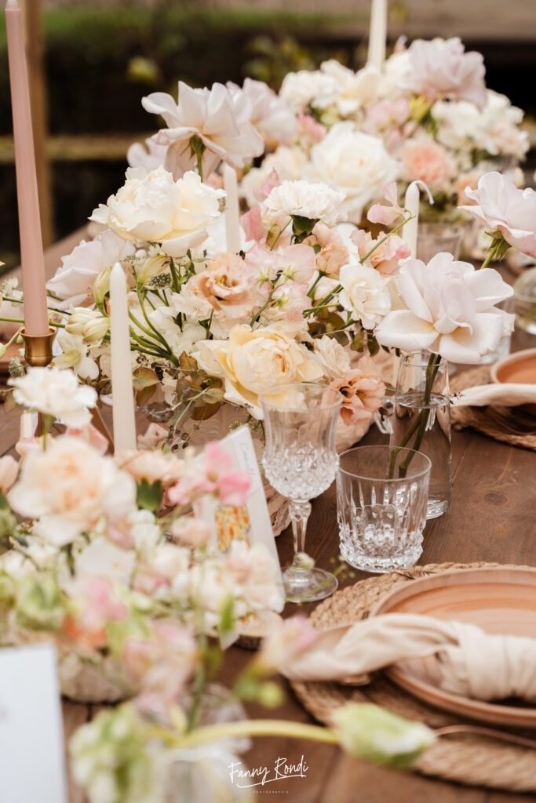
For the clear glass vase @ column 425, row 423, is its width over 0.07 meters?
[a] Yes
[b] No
[b] No
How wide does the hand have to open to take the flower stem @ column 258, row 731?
0.4 inches
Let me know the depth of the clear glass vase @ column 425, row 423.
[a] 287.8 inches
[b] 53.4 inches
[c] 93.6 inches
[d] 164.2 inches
[b] 53.4 inches
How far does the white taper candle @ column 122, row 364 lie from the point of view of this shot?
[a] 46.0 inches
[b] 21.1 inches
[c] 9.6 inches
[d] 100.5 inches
[a] 46.0 inches
